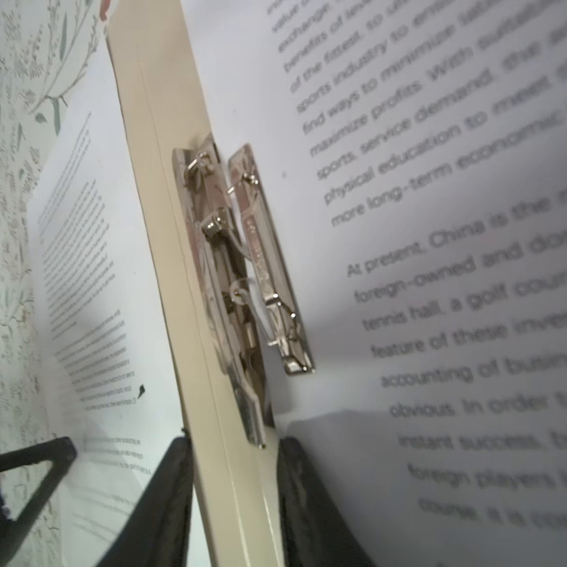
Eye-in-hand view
Compute the distance between the fingertips and the metal clip at 244,280. Answer in centimeters. Return JSON.
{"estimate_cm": 5.1}
